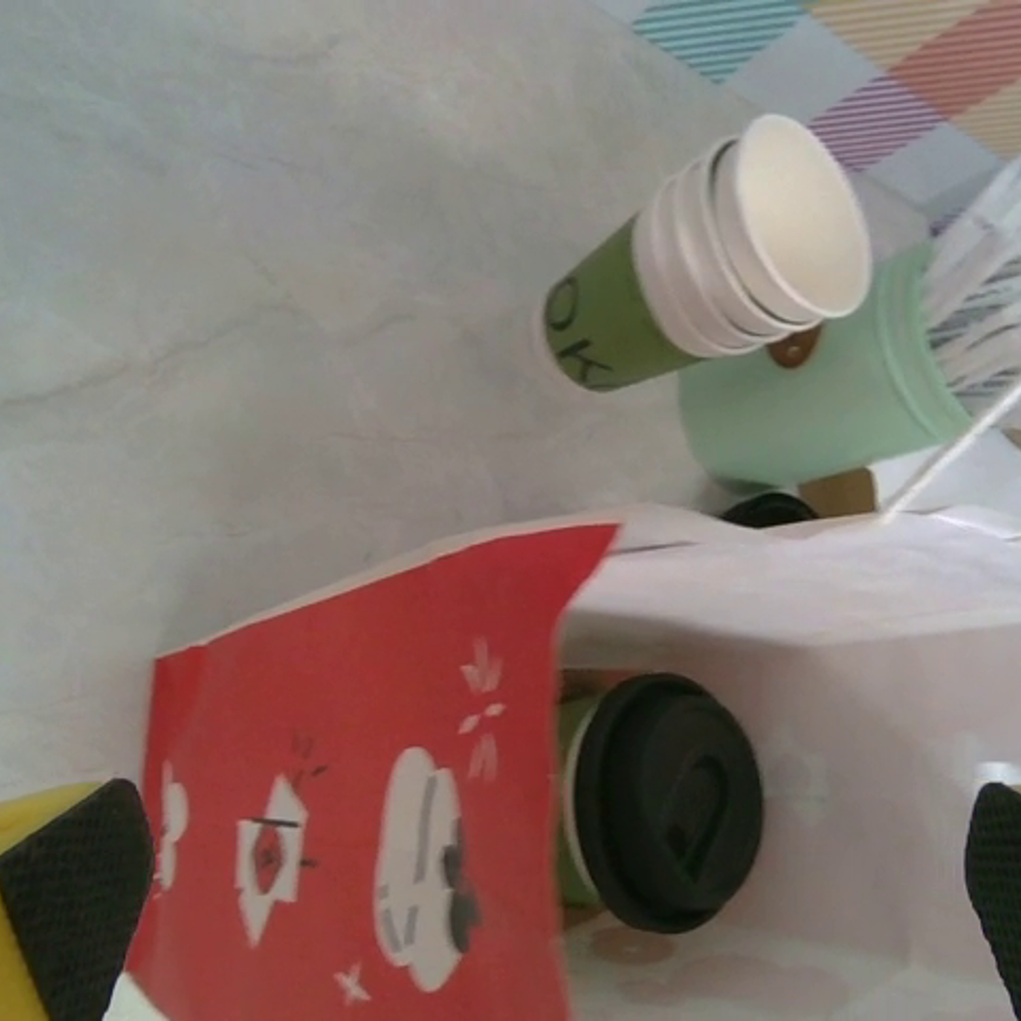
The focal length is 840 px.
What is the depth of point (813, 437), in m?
0.46
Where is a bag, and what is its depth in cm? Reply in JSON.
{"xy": [341, 819], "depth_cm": 17.7}
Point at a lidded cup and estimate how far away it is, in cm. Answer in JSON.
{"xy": [666, 832], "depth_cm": 27.6}
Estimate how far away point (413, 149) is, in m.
0.42
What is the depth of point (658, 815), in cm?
27.0
